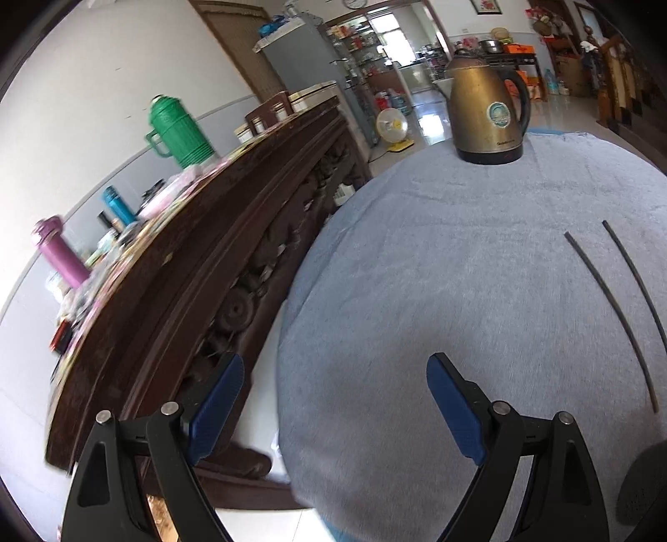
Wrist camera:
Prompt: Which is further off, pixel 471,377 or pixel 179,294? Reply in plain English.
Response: I think pixel 179,294.

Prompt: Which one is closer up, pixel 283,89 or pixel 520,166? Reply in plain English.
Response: Pixel 520,166.

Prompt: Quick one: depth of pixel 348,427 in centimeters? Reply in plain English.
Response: It's roughly 21.1 cm from the lens.

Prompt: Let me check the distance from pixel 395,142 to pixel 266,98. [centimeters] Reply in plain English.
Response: Approximately 133.5 cm.

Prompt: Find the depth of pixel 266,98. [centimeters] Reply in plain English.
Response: About 191.3 cm.

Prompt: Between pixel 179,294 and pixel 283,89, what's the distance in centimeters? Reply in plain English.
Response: Straight line: 285.5 cm.

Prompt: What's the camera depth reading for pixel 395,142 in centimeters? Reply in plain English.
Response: I'd estimate 215.9 cm.

